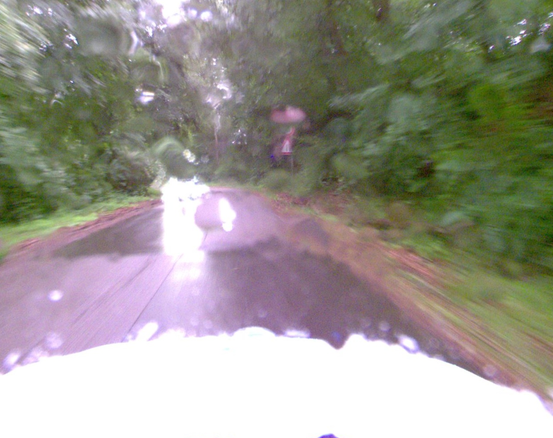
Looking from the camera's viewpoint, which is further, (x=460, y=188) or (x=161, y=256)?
(x=460, y=188)

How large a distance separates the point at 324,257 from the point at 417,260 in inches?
60.4

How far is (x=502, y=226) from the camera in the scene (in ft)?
31.6

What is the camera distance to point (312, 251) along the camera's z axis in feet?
28.1

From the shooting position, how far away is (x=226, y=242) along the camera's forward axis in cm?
962

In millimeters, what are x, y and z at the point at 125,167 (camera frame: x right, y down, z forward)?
(-10805, -3596, 29834)

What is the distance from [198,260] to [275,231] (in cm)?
406

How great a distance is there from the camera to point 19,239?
33.1 ft

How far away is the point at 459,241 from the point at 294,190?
61.3 feet

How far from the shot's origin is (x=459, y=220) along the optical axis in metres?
10.5

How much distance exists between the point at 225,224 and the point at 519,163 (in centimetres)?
758

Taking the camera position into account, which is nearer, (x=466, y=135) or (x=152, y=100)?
(x=466, y=135)

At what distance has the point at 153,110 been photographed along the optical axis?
128ft

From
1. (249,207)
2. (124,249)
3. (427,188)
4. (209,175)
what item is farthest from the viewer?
(209,175)

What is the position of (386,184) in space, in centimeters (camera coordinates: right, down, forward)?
(371, -121, 1559)

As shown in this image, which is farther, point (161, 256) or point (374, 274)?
point (161, 256)

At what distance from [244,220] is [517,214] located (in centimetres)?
752

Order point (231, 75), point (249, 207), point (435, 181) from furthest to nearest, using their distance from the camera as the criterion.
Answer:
point (249, 207) → point (231, 75) → point (435, 181)

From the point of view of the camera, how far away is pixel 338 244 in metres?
9.25

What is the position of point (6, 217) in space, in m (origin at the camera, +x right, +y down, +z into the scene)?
(-9.04, -0.02, 13.75)

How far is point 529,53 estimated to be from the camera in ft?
37.9

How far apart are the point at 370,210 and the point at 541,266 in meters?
7.09

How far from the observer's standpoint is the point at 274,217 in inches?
592
